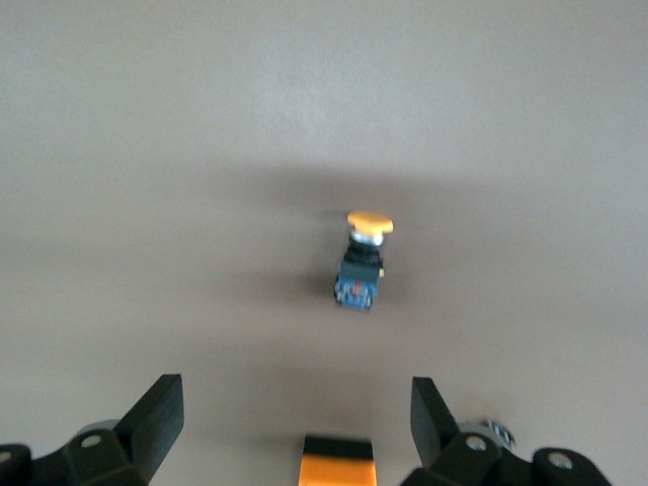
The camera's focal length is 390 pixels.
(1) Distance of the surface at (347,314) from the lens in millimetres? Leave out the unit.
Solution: 369
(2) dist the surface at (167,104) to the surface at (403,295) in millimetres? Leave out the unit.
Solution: 264
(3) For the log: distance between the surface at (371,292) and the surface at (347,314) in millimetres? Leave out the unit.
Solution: 47
